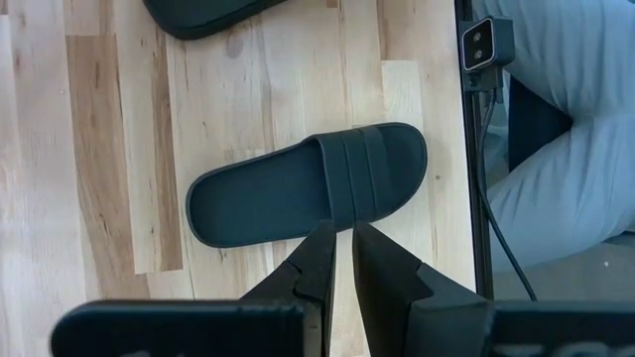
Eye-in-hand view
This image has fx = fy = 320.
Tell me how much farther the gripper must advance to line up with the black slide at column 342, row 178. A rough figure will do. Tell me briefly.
Around 0.17 m to go.
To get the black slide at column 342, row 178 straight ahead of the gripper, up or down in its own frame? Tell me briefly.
Shift down.
